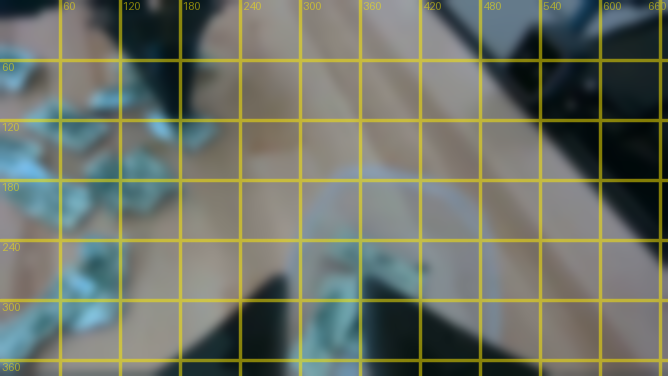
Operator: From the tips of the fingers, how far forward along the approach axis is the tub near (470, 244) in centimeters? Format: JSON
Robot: {"result_cm": 13.7}
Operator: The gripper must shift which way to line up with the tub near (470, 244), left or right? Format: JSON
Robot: {"result": "right"}
